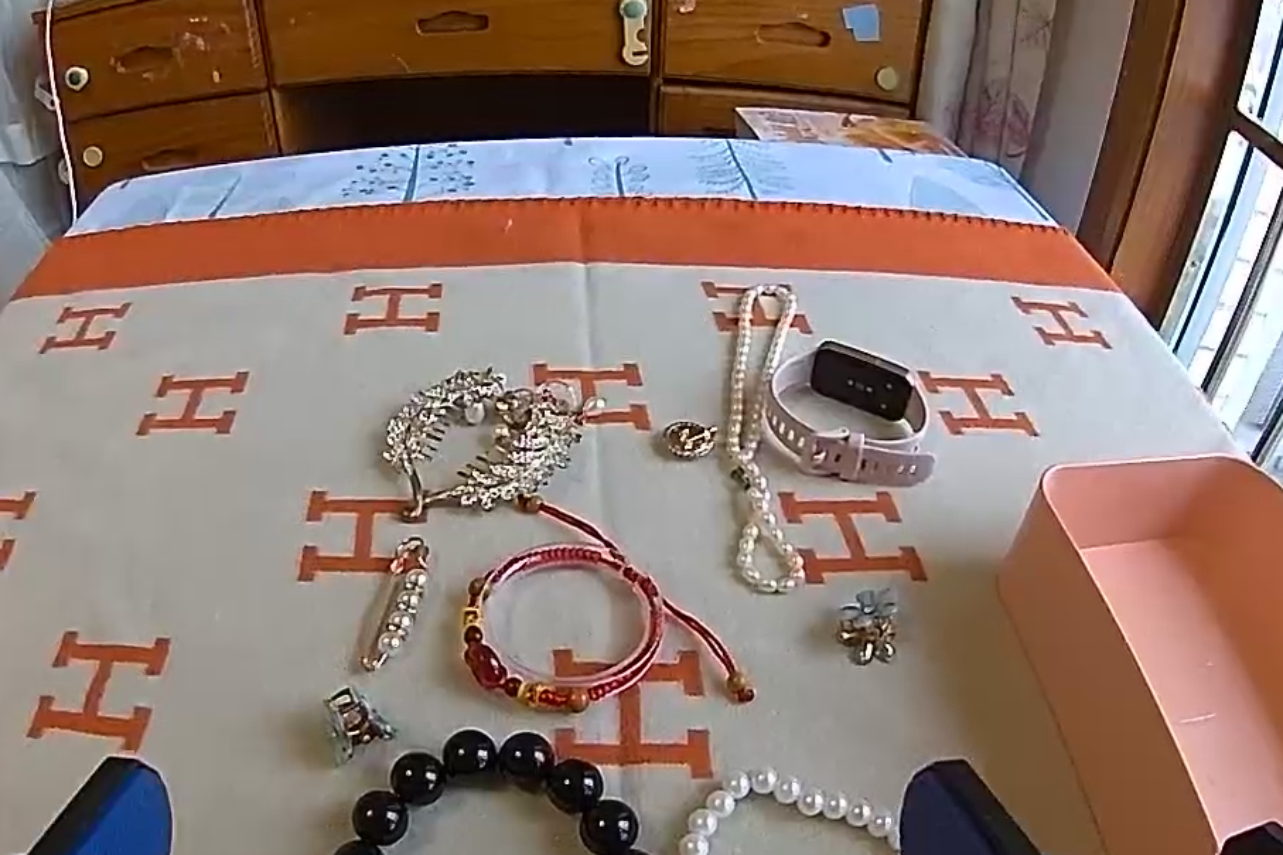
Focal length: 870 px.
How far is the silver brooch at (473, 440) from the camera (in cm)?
34.8
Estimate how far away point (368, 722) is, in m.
0.243
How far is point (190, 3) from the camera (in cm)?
91.4
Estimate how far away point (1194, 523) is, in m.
0.275
